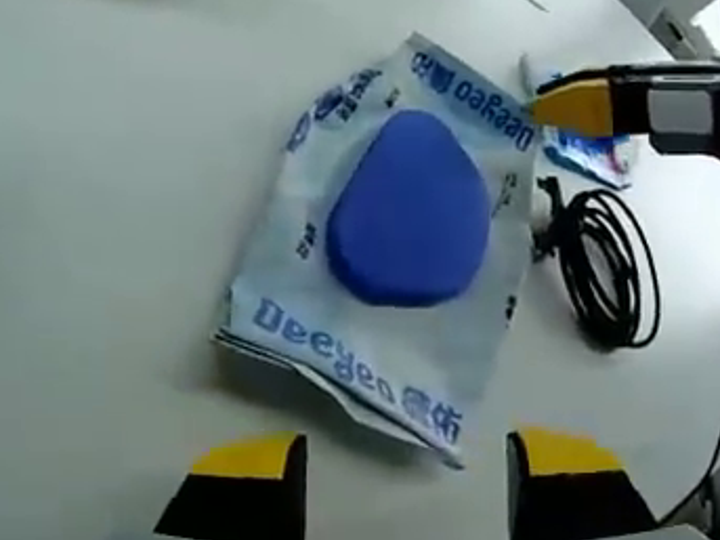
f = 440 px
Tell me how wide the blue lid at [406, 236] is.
Looks like 69 millimeters.
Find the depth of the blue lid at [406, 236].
Its depth is about 184 millimeters.
